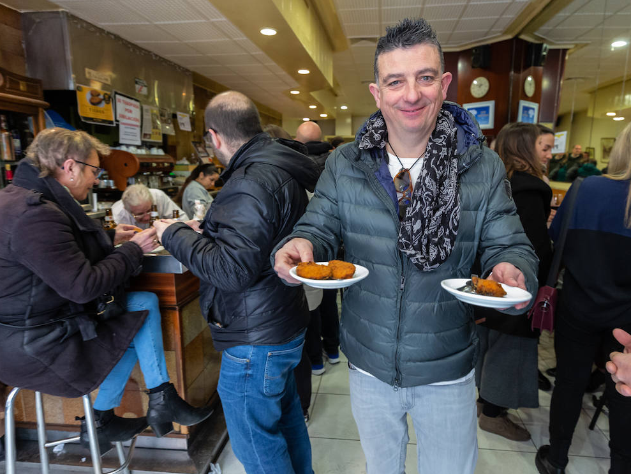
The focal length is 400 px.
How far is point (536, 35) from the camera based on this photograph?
17.7ft

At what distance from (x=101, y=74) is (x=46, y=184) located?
3.42 metres

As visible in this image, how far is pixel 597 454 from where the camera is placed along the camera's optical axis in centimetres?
217

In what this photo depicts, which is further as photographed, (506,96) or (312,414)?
(506,96)

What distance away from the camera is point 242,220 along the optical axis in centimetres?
147

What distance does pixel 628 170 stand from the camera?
1.72 meters

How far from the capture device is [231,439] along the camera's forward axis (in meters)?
1.61

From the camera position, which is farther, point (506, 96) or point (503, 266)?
point (506, 96)

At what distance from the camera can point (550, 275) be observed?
6.68 feet

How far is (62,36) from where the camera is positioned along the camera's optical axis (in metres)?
3.93

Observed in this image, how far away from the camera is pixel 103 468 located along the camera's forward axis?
2.20 metres

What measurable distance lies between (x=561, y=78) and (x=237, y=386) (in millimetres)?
6746

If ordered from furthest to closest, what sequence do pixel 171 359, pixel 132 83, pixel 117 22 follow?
pixel 132 83, pixel 117 22, pixel 171 359

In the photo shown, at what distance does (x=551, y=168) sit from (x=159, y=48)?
24.0 feet

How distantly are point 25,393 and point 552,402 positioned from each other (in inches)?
111

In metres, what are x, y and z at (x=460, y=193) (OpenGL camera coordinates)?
(0.45, 0.13, -1.20)

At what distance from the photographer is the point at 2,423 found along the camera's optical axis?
218 cm

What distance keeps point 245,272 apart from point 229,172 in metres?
0.44

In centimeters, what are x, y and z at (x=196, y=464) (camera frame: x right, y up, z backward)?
(-63, -121, -216)

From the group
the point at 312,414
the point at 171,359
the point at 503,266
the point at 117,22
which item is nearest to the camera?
the point at 503,266

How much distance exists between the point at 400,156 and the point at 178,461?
2010 millimetres

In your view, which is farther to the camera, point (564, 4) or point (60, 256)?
point (564, 4)

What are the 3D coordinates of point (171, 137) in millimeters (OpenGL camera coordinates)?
(-2135, 1491, -6071)
